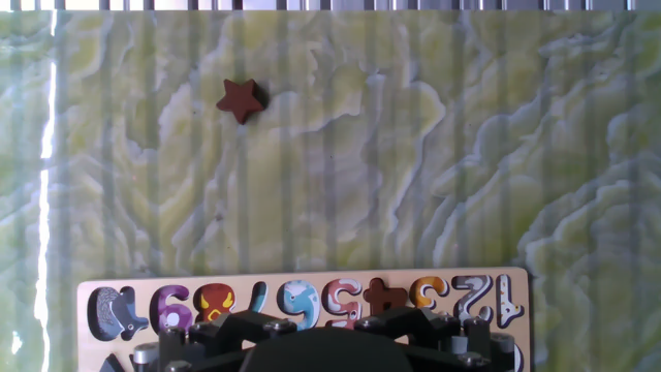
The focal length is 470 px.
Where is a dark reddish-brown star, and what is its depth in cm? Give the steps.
Position in the image: (240, 100)
Edges: (218, 101), (259, 101)
Span in pixels = 259 - 218 = 41 px
Real span ≈ 3.6 cm
Distance from the camera = focal length × real span / span in pixels = 470 × 3.6 / 41 = 41.3 cm
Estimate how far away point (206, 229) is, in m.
0.422
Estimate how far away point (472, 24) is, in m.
0.426
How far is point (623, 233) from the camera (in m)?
0.428
